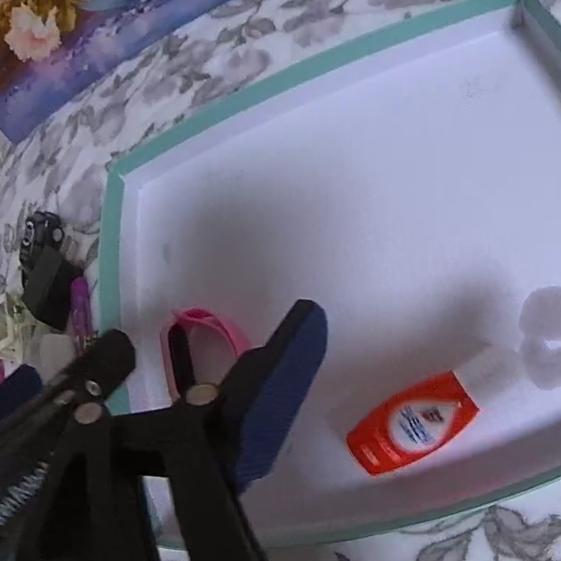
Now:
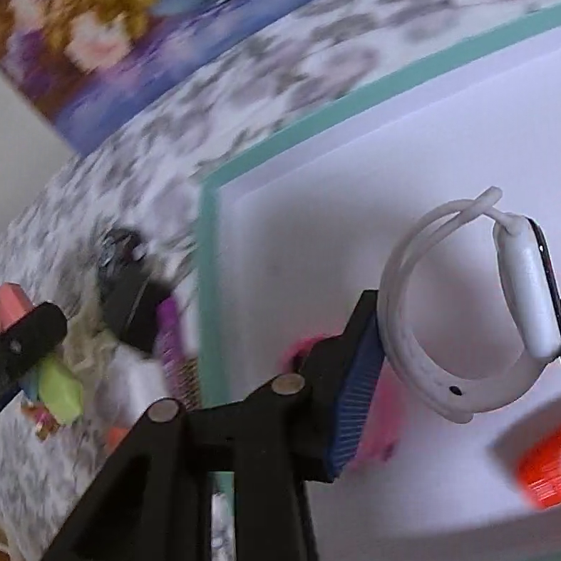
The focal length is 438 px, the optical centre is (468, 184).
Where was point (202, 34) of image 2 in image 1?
[126, 30]
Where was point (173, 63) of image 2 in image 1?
[98, 57]
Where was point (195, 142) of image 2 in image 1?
[111, 134]
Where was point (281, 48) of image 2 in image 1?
[191, 47]
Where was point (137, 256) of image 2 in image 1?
[55, 239]
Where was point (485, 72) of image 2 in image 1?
[357, 76]
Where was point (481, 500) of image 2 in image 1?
[326, 468]
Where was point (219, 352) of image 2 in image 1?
[117, 326]
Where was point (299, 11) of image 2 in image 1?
[212, 12]
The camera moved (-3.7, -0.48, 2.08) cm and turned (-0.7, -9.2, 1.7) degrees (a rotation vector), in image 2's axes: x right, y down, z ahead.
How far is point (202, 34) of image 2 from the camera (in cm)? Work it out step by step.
In image 1: (126, 30)
Lens distortion: too large to triangulate
Depth ≈ 33.9 cm
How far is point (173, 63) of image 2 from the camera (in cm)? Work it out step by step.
In image 1: (98, 57)
Lens distortion: too large to triangulate
Depth ≈ 34.9 cm
